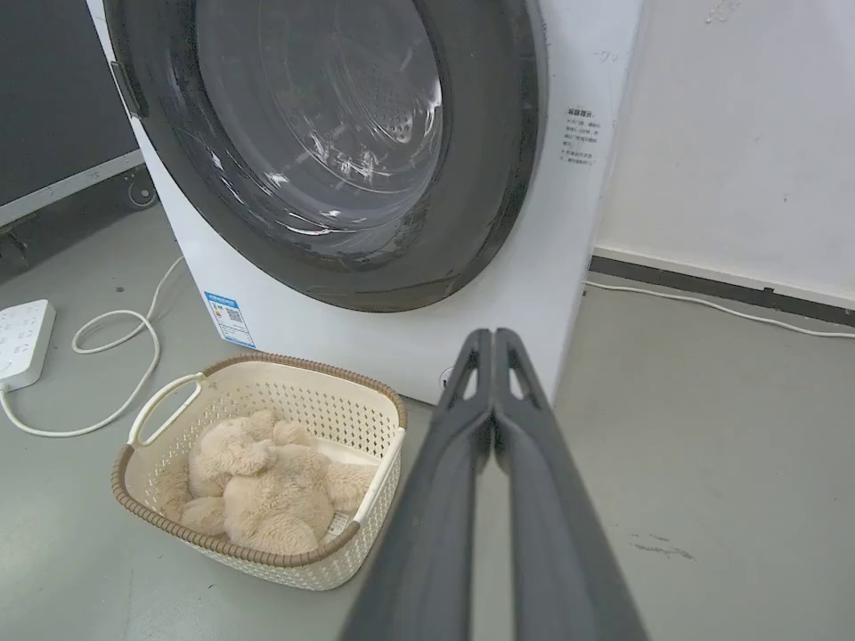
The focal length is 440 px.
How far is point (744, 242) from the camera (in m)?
0.927
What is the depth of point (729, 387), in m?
0.808
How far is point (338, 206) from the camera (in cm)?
55.3
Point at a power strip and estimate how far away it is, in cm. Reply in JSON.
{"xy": [11, 361], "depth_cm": 73.9}
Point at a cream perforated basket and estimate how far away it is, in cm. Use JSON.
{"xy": [352, 410], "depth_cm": 61.1}
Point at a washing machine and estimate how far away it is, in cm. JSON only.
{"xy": [375, 134], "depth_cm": 50.1}
